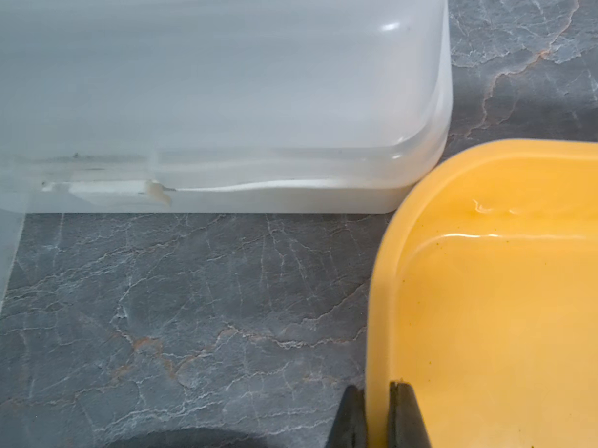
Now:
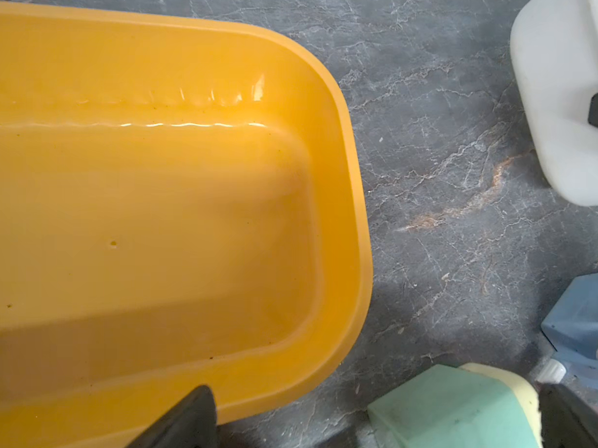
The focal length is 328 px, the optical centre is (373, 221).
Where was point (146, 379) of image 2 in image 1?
out of view
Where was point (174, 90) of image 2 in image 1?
out of view
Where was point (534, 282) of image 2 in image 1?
out of view
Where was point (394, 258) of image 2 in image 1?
out of view
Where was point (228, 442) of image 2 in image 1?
out of view
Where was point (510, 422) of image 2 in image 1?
out of view
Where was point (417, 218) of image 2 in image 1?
out of view
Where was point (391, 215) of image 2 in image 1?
out of view
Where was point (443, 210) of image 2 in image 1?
out of view
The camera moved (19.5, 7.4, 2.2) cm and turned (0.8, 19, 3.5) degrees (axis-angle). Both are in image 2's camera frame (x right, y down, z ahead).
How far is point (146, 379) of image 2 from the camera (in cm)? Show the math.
Same point in image 1: out of view, so can't triangulate
Depth ≈ 16.4 cm
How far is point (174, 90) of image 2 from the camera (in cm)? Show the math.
Same point in image 1: out of view, so can't triangulate
Depth ≈ 18.2 cm
